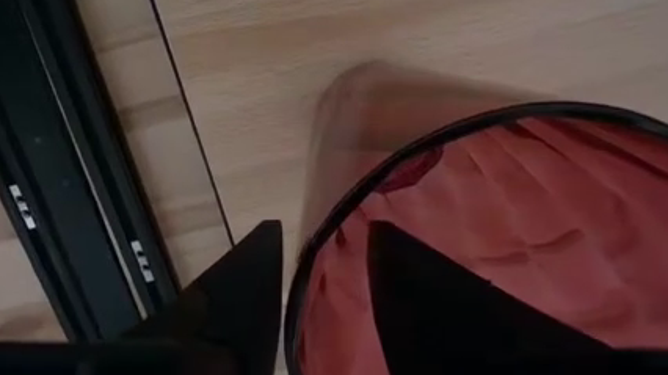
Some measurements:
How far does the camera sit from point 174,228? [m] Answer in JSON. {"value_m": 0.311}
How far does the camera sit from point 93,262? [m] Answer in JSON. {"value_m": 0.296}
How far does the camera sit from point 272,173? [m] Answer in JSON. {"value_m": 0.254}
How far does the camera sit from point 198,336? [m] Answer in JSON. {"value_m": 0.060}
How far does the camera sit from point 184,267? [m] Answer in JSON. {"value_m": 0.319}
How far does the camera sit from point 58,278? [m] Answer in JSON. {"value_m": 0.296}
